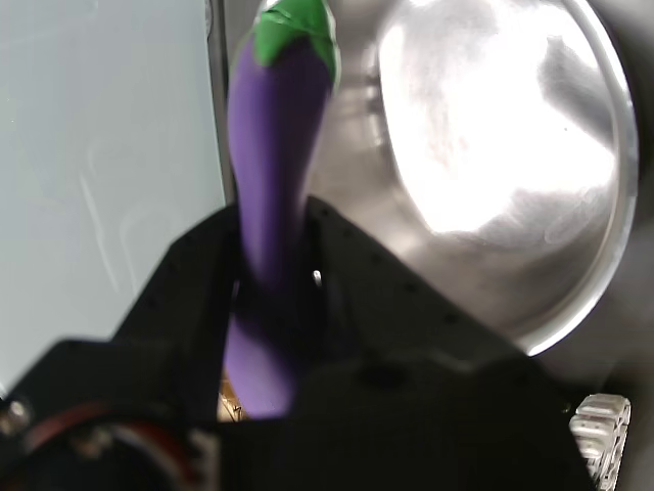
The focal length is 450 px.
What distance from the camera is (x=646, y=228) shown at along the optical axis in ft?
0.611

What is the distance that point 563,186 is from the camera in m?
0.217

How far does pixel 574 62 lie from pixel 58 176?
0.467 meters

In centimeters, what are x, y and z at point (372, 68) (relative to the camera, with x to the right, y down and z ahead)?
(3.8, -12.2, 27.6)

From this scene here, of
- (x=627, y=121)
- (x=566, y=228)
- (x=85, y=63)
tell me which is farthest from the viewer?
(x=85, y=63)

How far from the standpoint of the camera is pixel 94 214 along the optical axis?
1.443 feet

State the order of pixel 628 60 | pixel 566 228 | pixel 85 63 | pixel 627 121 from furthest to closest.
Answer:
pixel 85 63
pixel 566 228
pixel 628 60
pixel 627 121

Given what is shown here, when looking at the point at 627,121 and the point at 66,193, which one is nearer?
the point at 627,121

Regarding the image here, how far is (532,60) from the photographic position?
0.203 m

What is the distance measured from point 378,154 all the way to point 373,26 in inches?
3.60

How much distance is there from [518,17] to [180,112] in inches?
14.83

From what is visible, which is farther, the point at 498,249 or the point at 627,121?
the point at 498,249

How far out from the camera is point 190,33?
1.398 ft

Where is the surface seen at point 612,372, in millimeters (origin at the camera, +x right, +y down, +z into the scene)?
(197, 83, 226)

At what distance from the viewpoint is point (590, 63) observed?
17.5 centimetres

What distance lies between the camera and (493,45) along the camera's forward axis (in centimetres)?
21.7

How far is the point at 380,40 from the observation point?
0.263 meters

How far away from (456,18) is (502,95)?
0.055 metres

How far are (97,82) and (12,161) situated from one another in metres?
0.124

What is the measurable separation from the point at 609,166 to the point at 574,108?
3.6 cm

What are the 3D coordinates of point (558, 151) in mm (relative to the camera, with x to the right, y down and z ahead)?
(136, -55, 213)

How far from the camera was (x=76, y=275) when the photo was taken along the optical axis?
1.472 feet
